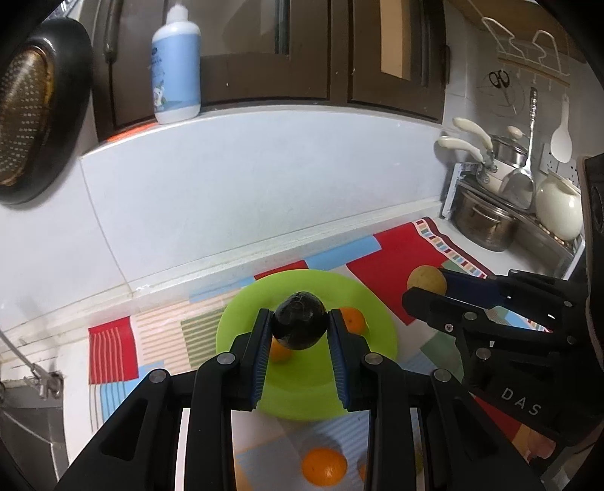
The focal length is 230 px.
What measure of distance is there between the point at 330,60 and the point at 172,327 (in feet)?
1.583

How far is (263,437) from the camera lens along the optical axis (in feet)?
0.582

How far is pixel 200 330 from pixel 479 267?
536mm

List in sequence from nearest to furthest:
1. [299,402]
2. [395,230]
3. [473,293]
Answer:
[473,293] → [299,402] → [395,230]

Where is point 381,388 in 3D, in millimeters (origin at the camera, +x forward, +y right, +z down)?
(62, 26, 42)

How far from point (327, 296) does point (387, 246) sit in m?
0.181

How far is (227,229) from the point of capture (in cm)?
30.5

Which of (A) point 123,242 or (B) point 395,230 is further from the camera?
(B) point 395,230

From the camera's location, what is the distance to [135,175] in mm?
201

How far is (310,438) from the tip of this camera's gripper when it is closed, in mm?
153

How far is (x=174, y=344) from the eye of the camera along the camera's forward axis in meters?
0.257

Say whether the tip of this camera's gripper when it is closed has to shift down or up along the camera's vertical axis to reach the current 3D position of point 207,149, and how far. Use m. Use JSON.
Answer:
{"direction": "up", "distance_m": 0.158}

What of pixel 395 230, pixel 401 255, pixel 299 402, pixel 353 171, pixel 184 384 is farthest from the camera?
pixel 395 230

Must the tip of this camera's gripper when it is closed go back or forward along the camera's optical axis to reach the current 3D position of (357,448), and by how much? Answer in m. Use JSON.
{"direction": "forward", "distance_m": 0.035}

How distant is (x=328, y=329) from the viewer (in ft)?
0.364

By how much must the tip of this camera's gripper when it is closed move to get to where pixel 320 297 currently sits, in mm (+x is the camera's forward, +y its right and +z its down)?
(193, 30, 22)

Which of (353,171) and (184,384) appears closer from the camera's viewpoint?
(184,384)

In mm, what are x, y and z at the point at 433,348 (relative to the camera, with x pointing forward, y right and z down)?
(255, 180, 122)

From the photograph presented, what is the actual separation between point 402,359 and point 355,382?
0.743 feet

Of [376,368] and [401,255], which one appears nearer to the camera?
[376,368]

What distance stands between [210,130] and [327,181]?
189 millimetres

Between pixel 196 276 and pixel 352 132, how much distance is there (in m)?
0.313

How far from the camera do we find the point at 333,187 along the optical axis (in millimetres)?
353

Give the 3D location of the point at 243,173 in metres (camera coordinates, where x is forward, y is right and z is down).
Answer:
(0.271, -0.070, -0.104)

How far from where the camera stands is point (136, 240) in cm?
24.2

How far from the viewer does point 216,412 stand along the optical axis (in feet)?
0.166

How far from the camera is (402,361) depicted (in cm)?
24.5
